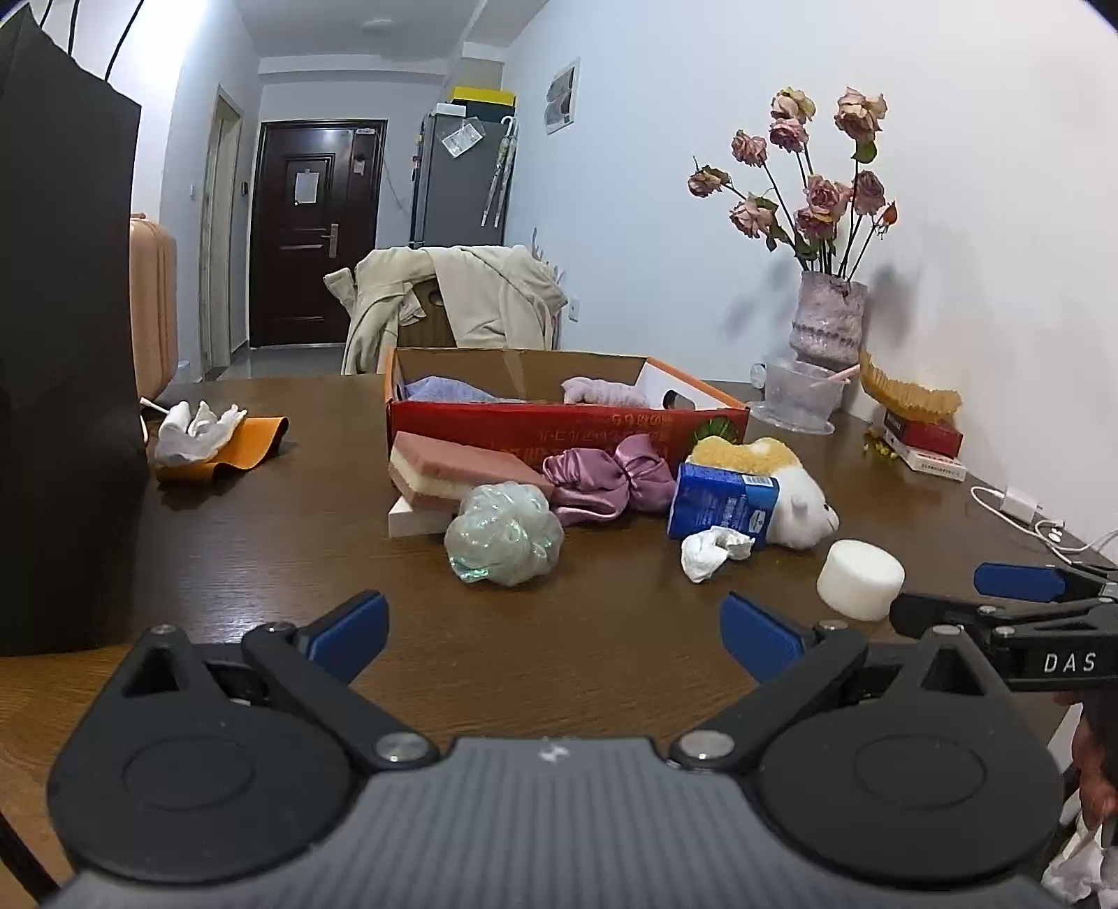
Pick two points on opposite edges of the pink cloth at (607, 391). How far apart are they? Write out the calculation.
Actual span ≈ 9.9 cm
Opposite edges: (562, 389), (645, 394)
Apparent span = √((645 − 562)² + (394 − 389)²) = 83 px
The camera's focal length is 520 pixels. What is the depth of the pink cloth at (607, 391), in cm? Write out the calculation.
Depth = focal length × actual span / apparent span = 520 × 9.9 / 83 = 62.0 cm
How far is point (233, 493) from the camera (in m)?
0.363
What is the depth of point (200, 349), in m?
2.851
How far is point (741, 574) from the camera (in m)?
0.343
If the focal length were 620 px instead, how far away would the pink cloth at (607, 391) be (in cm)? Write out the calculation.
Depth = focal length × actual span / apparent span = 620 × 9.9 / 83 = 74.0 cm
